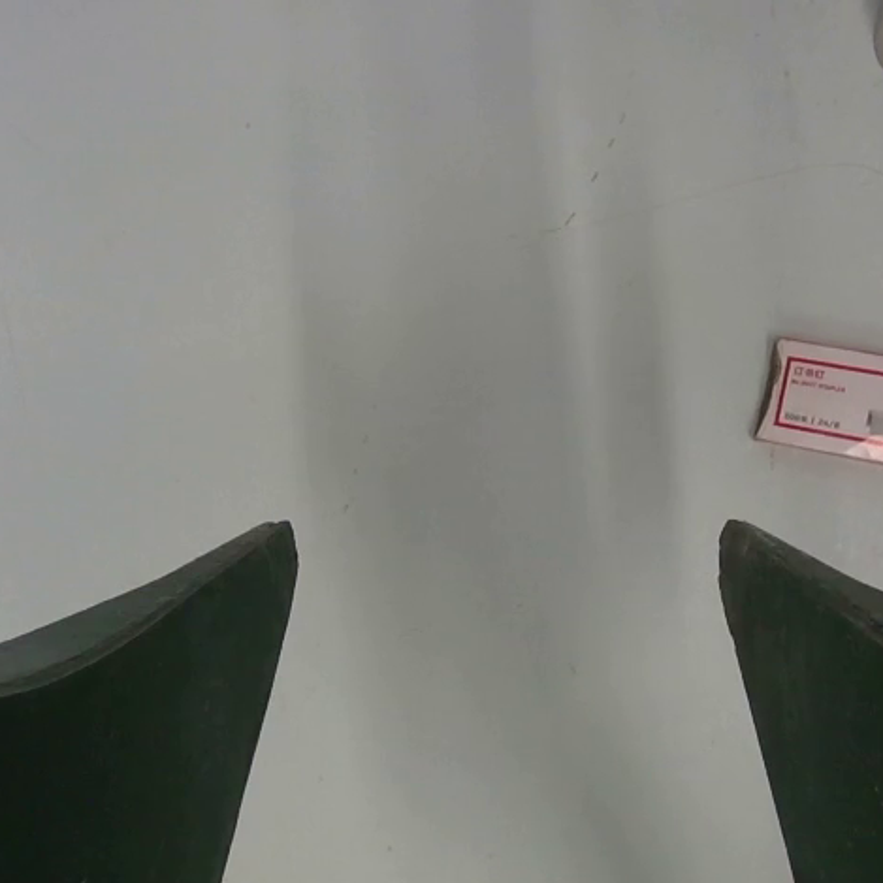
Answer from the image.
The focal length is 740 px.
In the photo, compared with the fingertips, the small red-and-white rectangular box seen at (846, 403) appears higher.
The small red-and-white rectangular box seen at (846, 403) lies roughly 7 in from the fingertips.
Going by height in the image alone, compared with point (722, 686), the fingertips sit higher.
